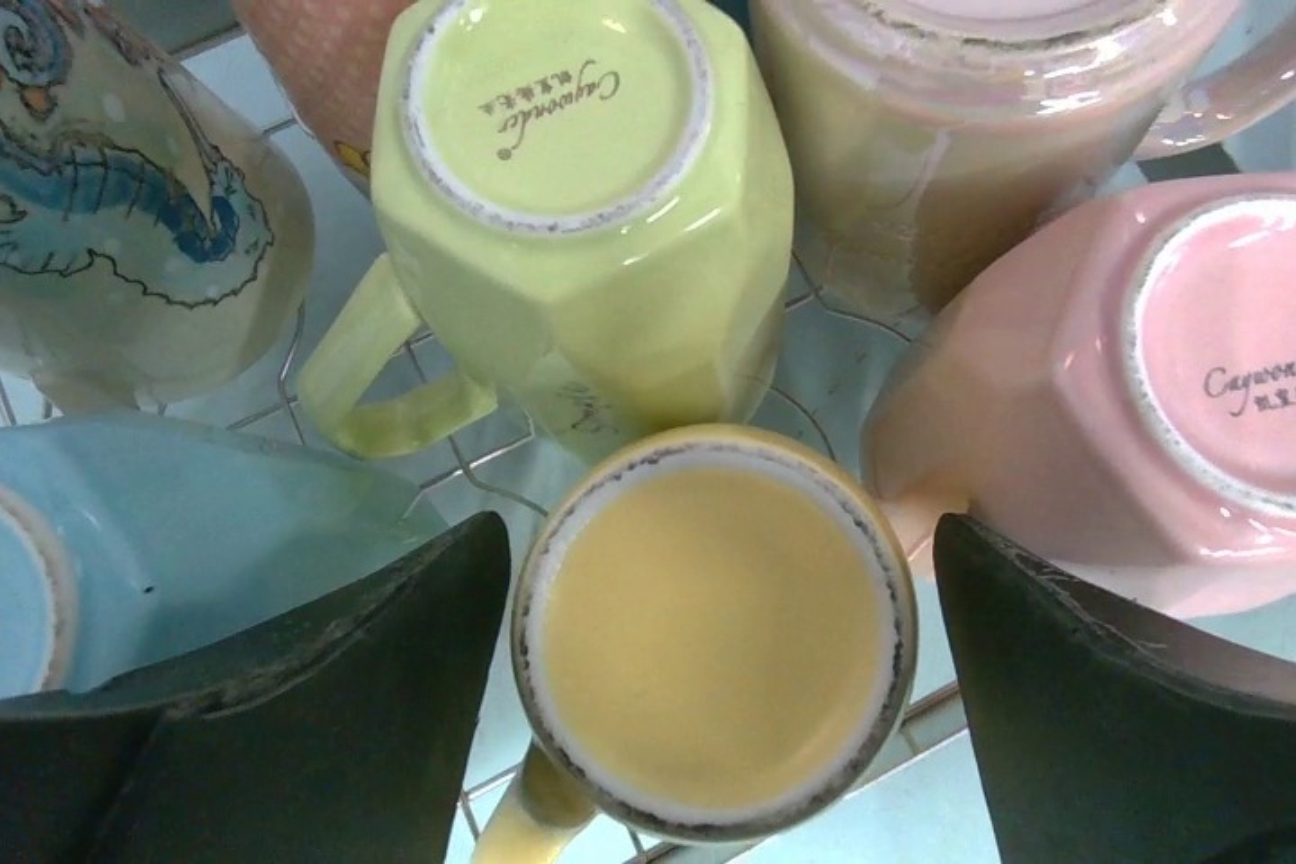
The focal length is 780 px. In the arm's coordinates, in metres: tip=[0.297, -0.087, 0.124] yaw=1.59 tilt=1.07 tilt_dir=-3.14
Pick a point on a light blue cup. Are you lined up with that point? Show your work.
Light blue cup: at (155, 530)
Where the gripper would land if lowered straight down: (715, 526)
Gap right in the picture: about -0.082 m
Gap up in the picture: about -0.002 m
Picture right, in the arm's axes = (cos(yaw), sin(yaw)) = (cos(1.59), sin(1.59)) = (-0.019, 1.000)
Picture up, in the arm's axes = (-sin(yaw), cos(yaw)) = (-1.000, -0.019)
Move = gap right * picture right + gap up * picture up = -0.082 * (-0.019, 1.000) + (-0.002) * (-1.000, -0.019) = (0.004, -0.082) m
Goal = tip + move = (0.297, -0.087) + (0.004, -0.082) = (0.301, -0.169) m
Distance to move = sqrt(0.004^2 + (-0.082)^2) = 0.082 m
Lined up (within 0.02 m)? 0.082 >= 0.02, so no
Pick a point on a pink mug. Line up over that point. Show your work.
Pink mug: at (1178, 396)
Where the gripper would land if lowered straight down: (715, 526)
Gap right in the picture: about 0.063 m
Gap up in the picture: about 0.015 m
Picture right, in the arm's axes = (cos(yaw), sin(yaw)) = (cos(1.59), sin(1.59)) = (-0.019, 1.000)
Picture up, in the arm's axes = (-sin(yaw), cos(yaw)) = (-1.000, -0.019)
Move = gap right * picture right + gap up * picture up = 0.063 * (-0.019, 1.000) + 0.015 * (-1.000, -0.019) = (-0.016, 0.063) m
Goal = tip + move = (0.297, -0.087) + (-0.016, 0.063) = (0.281, -0.024) m
Distance to move = sqrt((-0.016)^2 + 0.063^2) = 0.065 m
Lined up to begin with (within 0.02 m)? 0.065 >= 0.02, so no
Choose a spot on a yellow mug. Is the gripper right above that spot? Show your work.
Yellow mug: at (584, 180)
Where the gripper would land if lowered straight down: (715, 526)
Gap right in the picture: about -0.020 m
Gap up in the picture: about 0.048 m
Picture right, in the arm's axes = (cos(yaw), sin(yaw)) = (cos(1.59), sin(1.59)) = (-0.019, 1.000)
Picture up, in the arm's axes = (-sin(yaw), cos(yaw)) = (-1.000, -0.019)
Move = gap right * picture right + gap up * picture up = -0.020 * (-0.019, 1.000) + 0.048 * (-1.000, -0.019) = (-0.048, -0.021) m
Goal = tip + move = (0.297, -0.087) + (-0.048, -0.021) = (0.249, -0.108) m
Distance to move = sqrt((-0.048)^2 + (-0.021)^2) = 0.052 m
Lined up (within 0.02 m)? 0.052 >= 0.02, so no
